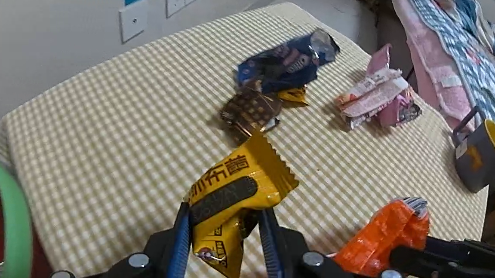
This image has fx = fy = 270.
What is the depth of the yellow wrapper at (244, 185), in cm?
11.0
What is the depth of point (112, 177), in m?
0.226
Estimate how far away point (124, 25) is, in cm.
56.3
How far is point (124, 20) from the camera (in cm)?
54.8
